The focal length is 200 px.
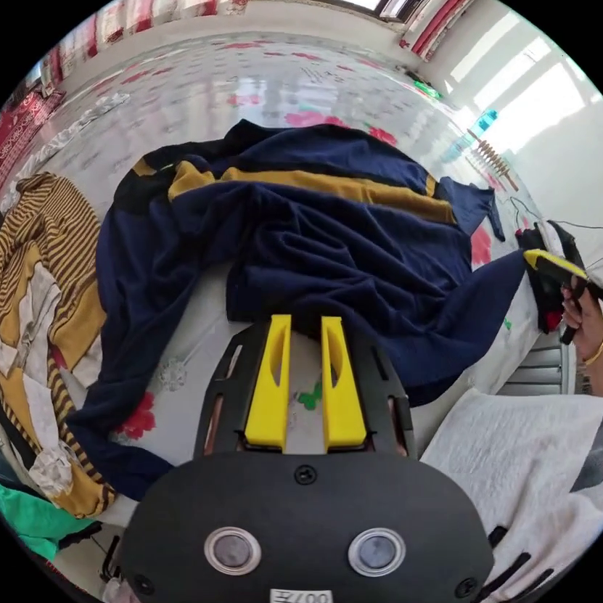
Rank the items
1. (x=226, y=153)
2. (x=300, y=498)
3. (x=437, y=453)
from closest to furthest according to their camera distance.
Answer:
(x=300, y=498), (x=437, y=453), (x=226, y=153)

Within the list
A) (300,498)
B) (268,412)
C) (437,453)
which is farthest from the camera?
(437,453)

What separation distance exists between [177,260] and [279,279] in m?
0.10

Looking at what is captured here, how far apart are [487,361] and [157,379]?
1.676 feet

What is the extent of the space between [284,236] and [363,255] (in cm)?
10.2

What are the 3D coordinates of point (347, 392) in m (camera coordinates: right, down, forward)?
(0.018, 0.035, 0.073)

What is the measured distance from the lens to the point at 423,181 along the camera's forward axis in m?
0.34

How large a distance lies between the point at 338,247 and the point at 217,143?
0.793ft

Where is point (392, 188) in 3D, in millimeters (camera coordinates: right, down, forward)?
(148, -191, 292)

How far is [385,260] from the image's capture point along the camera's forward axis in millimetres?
245

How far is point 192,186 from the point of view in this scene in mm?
196

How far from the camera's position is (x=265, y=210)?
18.5 centimetres

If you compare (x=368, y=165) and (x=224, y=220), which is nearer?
(x=224, y=220)

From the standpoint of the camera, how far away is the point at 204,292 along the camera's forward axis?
0.21m

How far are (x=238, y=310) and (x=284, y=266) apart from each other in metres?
0.06

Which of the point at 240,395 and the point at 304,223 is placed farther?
the point at 304,223

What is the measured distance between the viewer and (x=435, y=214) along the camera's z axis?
304 millimetres

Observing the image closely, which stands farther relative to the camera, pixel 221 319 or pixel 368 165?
pixel 368 165

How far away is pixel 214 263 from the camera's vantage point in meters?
0.19

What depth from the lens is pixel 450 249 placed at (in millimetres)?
302

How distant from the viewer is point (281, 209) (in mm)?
194

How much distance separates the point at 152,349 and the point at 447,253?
43.8cm

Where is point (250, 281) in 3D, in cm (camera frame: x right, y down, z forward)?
(-4.9, -2.0, 19.3)
